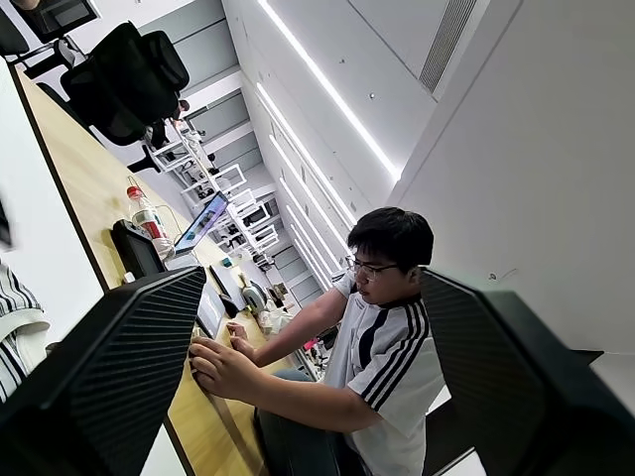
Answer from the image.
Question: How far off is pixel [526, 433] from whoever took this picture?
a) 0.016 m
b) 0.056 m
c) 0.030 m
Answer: b)

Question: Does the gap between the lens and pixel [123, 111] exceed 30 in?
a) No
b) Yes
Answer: b)

